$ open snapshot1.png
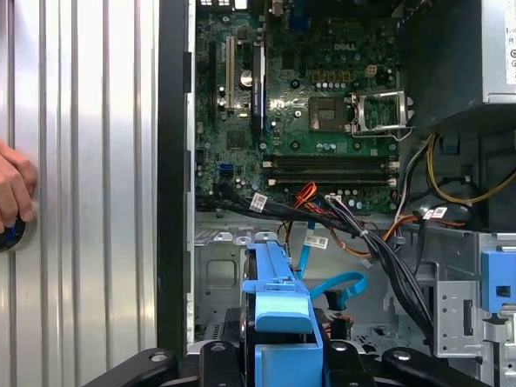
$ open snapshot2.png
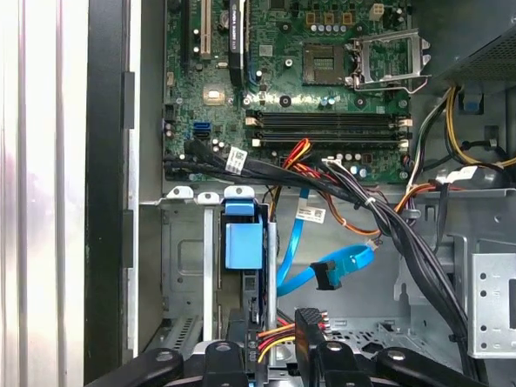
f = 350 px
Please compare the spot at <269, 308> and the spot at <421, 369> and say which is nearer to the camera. spot at <421, 369>
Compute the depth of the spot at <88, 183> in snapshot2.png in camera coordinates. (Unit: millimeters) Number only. 180
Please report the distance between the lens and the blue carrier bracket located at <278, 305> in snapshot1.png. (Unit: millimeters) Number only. 115
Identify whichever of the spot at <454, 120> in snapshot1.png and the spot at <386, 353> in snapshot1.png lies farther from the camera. spot at <454, 120> in snapshot1.png
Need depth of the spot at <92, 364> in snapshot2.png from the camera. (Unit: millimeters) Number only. 178
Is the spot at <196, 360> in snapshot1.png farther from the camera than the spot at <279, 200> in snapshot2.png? nope
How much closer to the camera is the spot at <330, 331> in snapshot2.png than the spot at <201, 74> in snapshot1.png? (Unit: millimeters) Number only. 65
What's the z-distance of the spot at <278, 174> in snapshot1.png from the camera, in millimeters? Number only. 402
